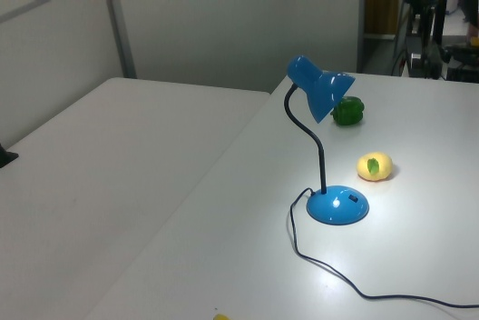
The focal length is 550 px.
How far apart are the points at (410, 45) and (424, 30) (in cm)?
3.7
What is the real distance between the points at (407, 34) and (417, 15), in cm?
3.6
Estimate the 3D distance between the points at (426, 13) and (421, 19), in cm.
3.2
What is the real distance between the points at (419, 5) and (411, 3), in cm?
1.5
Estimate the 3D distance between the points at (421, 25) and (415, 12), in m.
0.03
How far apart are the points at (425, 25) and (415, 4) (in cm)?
5.0
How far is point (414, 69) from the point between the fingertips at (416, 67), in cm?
1.2
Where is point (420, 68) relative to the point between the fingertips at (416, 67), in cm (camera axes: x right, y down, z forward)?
0.4, 0.6, -1.4
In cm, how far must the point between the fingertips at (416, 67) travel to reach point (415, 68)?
1.9
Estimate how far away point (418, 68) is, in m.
1.04
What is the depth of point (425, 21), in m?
0.98
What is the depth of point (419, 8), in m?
0.95
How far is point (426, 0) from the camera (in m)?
0.94
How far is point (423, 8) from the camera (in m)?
0.95
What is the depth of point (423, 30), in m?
0.99
